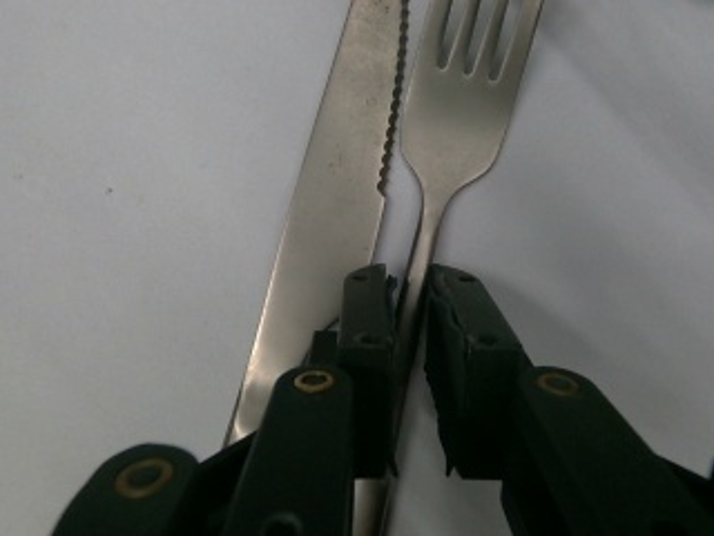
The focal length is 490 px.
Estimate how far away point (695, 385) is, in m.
0.11
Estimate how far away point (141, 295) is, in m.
0.11
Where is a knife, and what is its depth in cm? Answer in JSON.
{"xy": [333, 217], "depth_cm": 11.0}
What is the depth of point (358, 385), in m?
0.07
